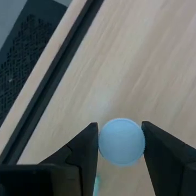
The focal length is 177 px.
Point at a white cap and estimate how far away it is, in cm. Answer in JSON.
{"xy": [121, 142], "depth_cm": 9.8}
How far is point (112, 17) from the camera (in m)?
0.17
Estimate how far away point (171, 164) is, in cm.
6.8
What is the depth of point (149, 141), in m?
0.09
